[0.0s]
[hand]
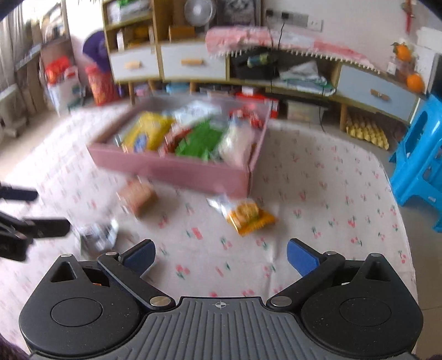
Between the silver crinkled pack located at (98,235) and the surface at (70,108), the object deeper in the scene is the surface at (70,108).
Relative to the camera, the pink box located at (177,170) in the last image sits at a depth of 9.5 in.
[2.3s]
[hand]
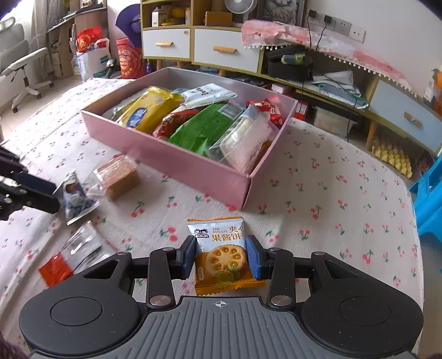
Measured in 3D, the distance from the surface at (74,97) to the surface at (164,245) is 18.1 in.
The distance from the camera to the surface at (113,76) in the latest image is 52.1 in.
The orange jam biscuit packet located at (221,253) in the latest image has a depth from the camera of 5.0 in.
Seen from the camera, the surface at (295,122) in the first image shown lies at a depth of 39.8 in.
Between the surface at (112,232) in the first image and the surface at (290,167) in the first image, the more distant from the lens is the surface at (290,167) in the first image.
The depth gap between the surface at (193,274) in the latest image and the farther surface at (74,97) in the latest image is 9.1 in.
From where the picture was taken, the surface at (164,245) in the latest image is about 6.5 in away.
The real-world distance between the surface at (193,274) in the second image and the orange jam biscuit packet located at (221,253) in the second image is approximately 1.1 in.
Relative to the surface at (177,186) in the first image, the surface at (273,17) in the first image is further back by 21.5 in.
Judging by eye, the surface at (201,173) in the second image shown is 7.3 in from the camera.
